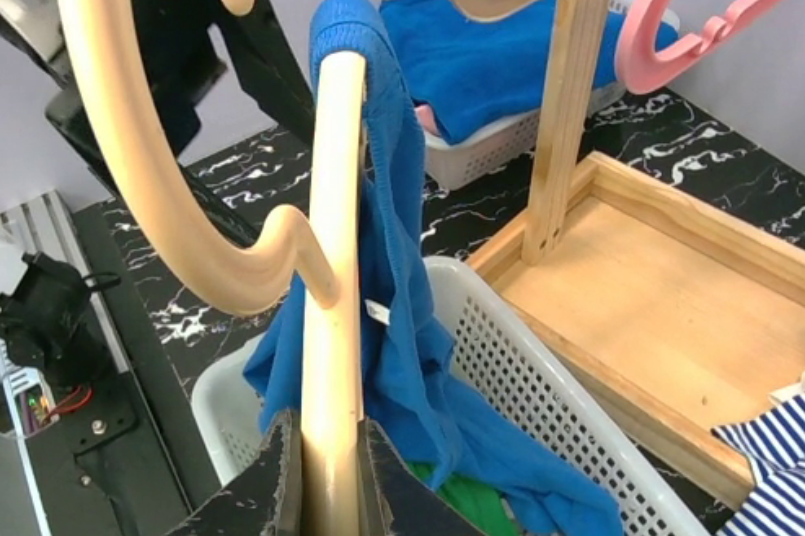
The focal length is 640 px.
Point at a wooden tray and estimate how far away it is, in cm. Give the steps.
Pixel: (681, 311)
Endpoints: (505, 227), (784, 385)
Size in the image = √((784 - 505)² + (385 - 227)²) = 321 px
Actual size ≈ 28.8 cm
Distance = focal length · actual size / size in the image = 640 · 28.8 / 321 = 57.4 cm
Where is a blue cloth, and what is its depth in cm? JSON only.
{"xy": [548, 483], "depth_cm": 45.2}
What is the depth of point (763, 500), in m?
0.46
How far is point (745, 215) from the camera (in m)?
0.68
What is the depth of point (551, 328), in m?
0.63
